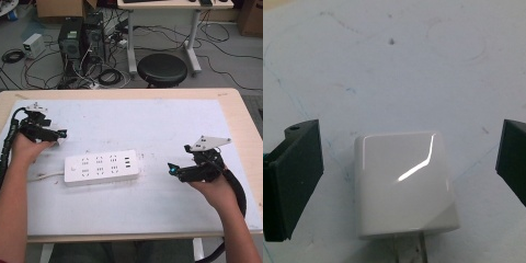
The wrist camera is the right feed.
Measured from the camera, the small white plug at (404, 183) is 11.2 centimeters away.
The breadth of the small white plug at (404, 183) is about 4.5 centimeters.
